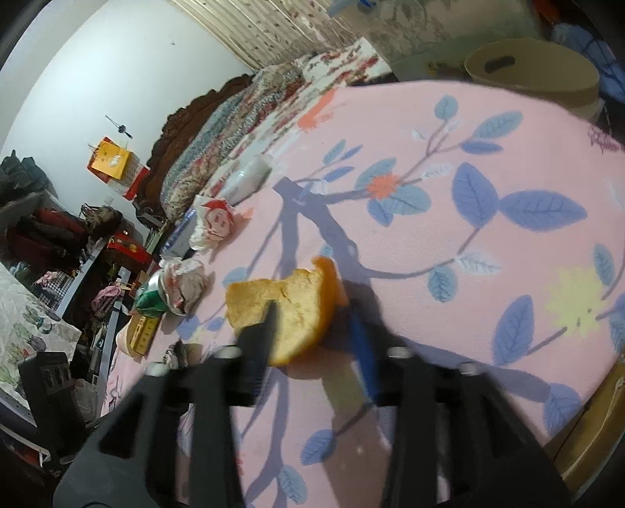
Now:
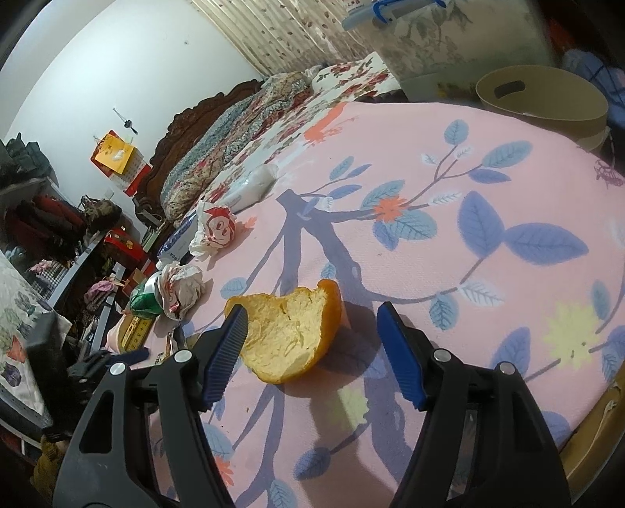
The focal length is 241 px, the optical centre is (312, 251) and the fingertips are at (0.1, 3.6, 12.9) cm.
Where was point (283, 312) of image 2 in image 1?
[283, 296]
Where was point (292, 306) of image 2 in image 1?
[292, 289]
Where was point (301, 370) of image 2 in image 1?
[303, 351]
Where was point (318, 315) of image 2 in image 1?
[317, 295]
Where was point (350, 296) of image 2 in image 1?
[348, 275]
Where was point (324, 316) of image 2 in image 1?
[321, 296]
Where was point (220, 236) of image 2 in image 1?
[219, 228]
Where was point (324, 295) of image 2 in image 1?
[321, 275]
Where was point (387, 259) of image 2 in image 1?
[383, 236]
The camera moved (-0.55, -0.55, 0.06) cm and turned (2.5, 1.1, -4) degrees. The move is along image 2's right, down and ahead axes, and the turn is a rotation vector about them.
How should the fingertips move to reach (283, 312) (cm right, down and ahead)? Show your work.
Match in image 1: (283, 296)
Lens distortion: small
Without the rotation = (283, 296) rotated by (-2.5, -1.1, 4) degrees = (275, 305)
Disparity in x = 275 − 283 = -8 px, too small to triangulate
Depth ≈ 13.7 cm
Right of the camera = (x − centre x) × depth / focal length = (283 − 312) × 13.7 / 241 = -1.6 cm
Down from the camera = (y − centre y) × depth / focal length = (312 − 251) × 13.7 / 241 = 3.5 cm
Offset = (right, down, depth) − fingertips = (-1.6, 3.5, 13.7) − (0.1, 3.6, 12.9) = (-1.7, -0.1, 0.8) cm
Between the fingers? maybe
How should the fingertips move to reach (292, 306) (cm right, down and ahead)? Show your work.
Match in image 1: (292, 289)
Lens distortion: small
Without the rotation = (292, 289) rotated by (-2.5, -1.1, 4) degrees = (284, 298)
Disparity in x = 284 − 292 = -8 px, too small to triangulate
Depth ≈ 13.6 cm
Right of the camera = (x − centre x) × depth / focal length = (292 − 312) × 13.6 / 241 = -1.1 cm
Down from the camera = (y − centre y) × depth / focal length = (306 − 251) × 13.6 / 241 = 3.1 cm
Offset = (right, down, depth) − fingertips = (-1.1, 3.1, 13.6) − (0.1, 3.6, 12.9) = (-1.2, -0.5, 0.7) cm
Between the fingers? maybe
